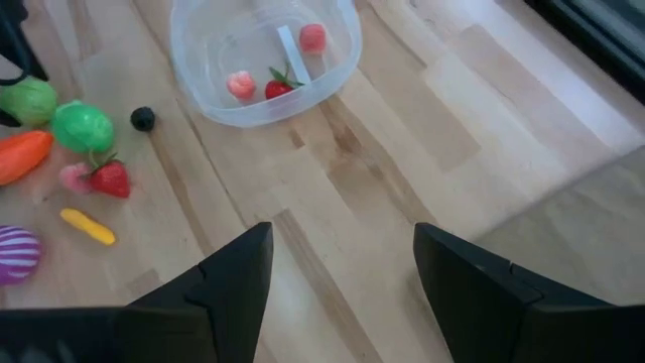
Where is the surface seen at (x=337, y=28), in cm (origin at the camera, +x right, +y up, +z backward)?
(1.8, 16.7, -35.3)

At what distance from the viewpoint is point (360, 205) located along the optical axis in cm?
29.4

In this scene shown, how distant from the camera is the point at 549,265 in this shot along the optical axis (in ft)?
0.841

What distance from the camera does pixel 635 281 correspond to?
24.8cm

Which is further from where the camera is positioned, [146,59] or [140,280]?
[146,59]

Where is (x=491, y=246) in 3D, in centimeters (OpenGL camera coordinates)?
(13.9, -5.2, -26.6)

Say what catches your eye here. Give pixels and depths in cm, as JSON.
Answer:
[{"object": "strawberry", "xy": [111, 178], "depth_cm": 30.1}]

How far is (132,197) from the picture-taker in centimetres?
32.0

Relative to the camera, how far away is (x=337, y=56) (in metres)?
0.343

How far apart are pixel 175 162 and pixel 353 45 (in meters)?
0.205

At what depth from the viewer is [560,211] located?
26.8 cm

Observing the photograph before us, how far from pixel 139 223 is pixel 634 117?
1.528ft

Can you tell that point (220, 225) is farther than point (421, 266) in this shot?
Yes

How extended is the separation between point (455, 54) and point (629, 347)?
1.117ft

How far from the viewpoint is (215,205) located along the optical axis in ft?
1.011

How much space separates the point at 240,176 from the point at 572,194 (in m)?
0.292

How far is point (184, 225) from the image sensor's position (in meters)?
0.305

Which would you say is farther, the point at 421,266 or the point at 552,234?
the point at 552,234
